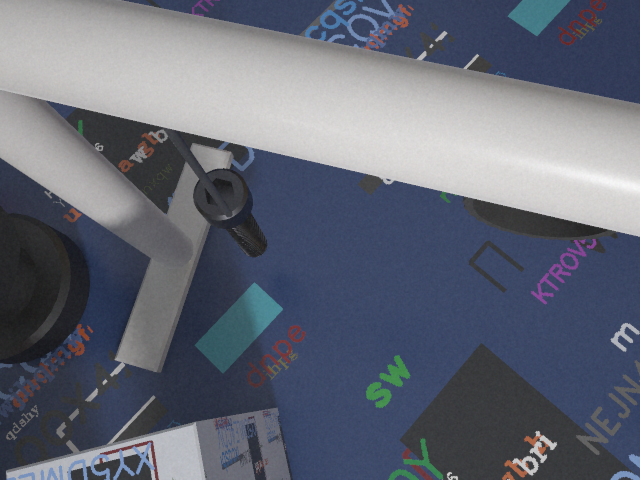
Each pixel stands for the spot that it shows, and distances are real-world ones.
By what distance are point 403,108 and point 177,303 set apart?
0.29 m

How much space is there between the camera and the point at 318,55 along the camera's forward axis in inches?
4.46

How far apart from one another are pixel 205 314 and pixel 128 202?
0.419ft

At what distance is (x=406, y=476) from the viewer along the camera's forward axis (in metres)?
0.34

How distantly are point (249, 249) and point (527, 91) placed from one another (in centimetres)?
22.1

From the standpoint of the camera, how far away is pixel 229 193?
0.25 m

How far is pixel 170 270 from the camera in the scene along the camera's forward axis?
0.37 meters

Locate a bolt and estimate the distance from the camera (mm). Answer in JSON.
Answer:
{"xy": [237, 206], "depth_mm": 242}

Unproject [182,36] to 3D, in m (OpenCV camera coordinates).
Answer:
(-0.029, -0.043, 0.116)

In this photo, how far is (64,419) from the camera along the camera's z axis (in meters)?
0.36

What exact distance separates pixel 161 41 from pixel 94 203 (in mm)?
151

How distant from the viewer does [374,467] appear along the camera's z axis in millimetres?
343

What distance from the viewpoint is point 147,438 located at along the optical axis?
0.17m

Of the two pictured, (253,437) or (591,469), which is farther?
(591,469)

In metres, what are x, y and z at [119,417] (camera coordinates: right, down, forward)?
(-0.131, 0.116, 0.361)

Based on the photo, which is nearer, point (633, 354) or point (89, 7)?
point (89, 7)

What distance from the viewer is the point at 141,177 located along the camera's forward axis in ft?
1.33

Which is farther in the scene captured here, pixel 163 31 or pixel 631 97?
pixel 631 97
